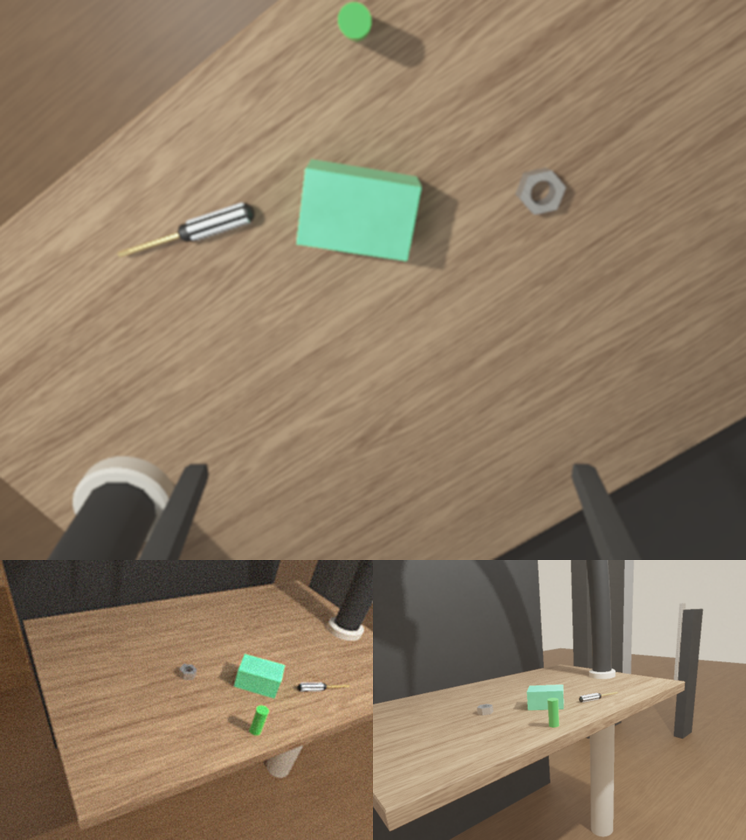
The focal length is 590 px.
does the nut seen at (551,195) sit further than 200 millimeters away from the lens
Answer yes or no. Answer: yes
If I drew a straight line from the cylinder seen at (355,21) to the screwdriver seen at (202,227), how long would it be? Answer: 198 millimeters
Of the cylinder seen at (355,21) and point (682,142), which is a longer way from the camera? Answer: point (682,142)
